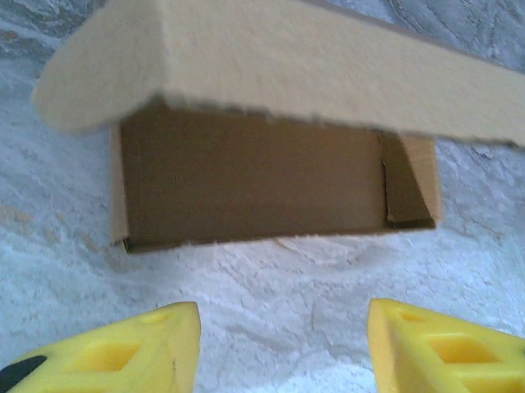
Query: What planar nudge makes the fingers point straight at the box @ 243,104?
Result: 5 mm to the left / 62 mm up
